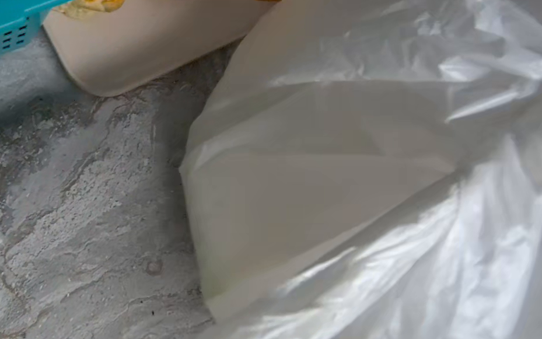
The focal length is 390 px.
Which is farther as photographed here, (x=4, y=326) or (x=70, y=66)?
(x=70, y=66)

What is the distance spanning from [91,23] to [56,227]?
15.6 centimetres

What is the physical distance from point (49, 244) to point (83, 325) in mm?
59

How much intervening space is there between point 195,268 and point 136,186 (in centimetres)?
7.6

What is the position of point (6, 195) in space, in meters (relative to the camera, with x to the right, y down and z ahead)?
(-0.183, 0.015, 0.235)

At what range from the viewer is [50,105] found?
0.266 m

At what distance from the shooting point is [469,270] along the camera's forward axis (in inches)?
5.52

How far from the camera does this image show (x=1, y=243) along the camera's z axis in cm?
22.6

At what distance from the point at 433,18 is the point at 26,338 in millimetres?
281

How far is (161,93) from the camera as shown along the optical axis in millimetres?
320

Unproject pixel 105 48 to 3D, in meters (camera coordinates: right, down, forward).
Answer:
(-0.132, -0.092, 0.296)

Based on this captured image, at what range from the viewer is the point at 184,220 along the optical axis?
306mm

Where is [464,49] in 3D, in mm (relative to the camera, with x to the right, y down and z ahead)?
(72, -44, 193)

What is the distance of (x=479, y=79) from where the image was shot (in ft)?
0.604

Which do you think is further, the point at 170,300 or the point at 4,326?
the point at 170,300

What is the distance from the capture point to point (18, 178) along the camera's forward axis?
24.2cm

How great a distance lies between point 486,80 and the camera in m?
0.184

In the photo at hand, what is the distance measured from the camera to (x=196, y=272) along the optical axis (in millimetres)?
302

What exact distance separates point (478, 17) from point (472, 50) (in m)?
0.018
